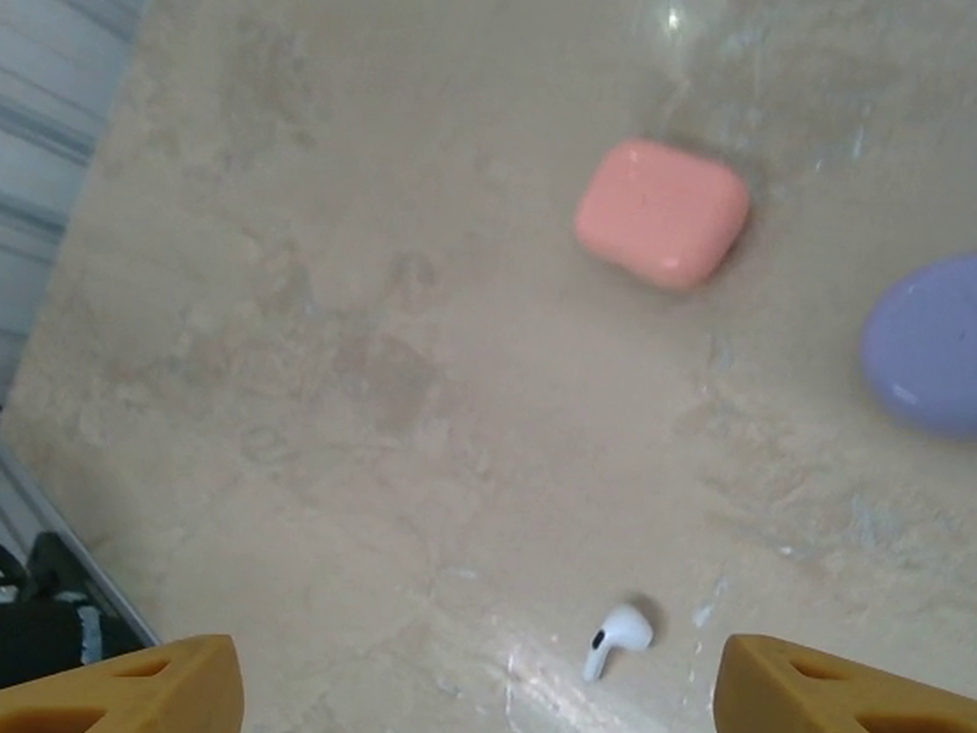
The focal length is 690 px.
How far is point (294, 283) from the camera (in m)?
0.38
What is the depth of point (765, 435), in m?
0.23
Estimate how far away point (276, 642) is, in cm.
34.4
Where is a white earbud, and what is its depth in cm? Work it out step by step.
Pixel: (628, 631)
Edge pixels: (589, 654), (646, 618)
Size in the image = sqrt((646 - 589)^2 + (654 - 618)^2) = 67 px
True size ≈ 2.3 cm
Depth = focal length * true size / size in the image = 690 * 2.3 / 67 = 23.7 cm
